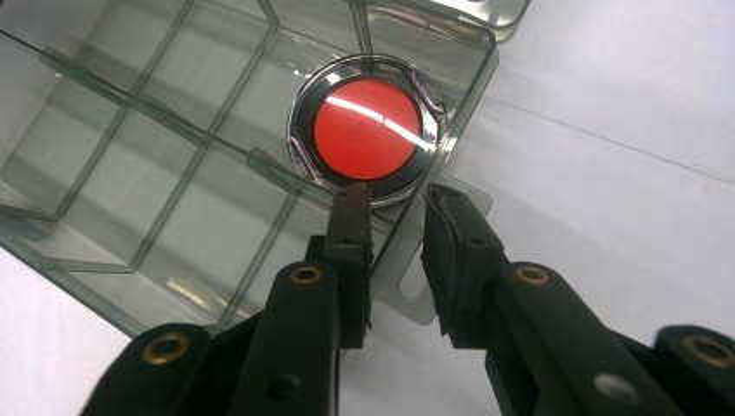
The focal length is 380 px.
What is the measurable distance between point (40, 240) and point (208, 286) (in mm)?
86

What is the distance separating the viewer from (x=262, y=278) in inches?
5.77

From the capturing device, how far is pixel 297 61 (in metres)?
0.164

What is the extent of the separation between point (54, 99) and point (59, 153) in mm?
30

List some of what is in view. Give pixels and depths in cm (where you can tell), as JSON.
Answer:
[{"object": "disc", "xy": [368, 130], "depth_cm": 14.0}, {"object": "box wall", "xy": [472, 96]}]

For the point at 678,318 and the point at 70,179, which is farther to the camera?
the point at 70,179

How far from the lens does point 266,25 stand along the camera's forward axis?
0.170 metres

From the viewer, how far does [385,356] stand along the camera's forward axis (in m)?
0.134

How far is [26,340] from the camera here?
15.9 cm

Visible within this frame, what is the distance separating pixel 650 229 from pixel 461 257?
0.097m

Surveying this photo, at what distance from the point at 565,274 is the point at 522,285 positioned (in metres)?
0.074

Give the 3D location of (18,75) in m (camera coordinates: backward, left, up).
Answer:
(-0.190, 0.177, 0.068)

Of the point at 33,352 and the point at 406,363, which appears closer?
the point at 406,363

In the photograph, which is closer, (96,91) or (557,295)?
(557,295)

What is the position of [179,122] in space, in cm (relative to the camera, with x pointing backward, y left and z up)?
(-16.7, 8.3, 3.9)

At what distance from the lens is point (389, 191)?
0.132 meters

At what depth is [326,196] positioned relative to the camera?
0.146 meters

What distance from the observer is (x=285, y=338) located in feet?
0.184
